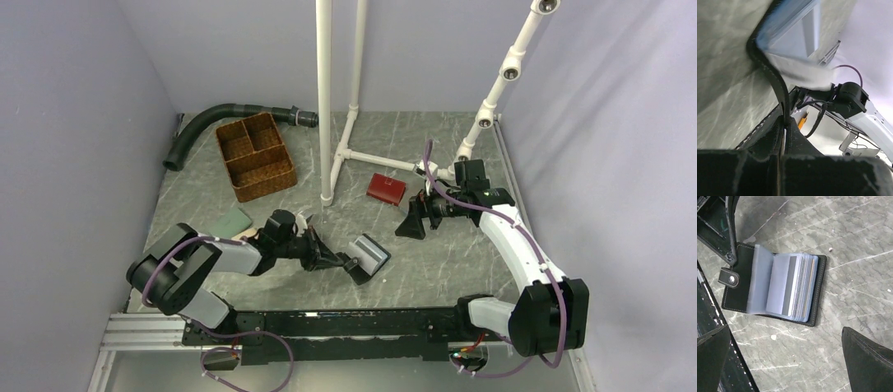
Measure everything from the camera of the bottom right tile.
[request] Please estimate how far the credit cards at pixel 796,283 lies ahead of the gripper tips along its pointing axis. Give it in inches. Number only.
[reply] 5
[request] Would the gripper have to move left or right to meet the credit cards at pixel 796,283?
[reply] right
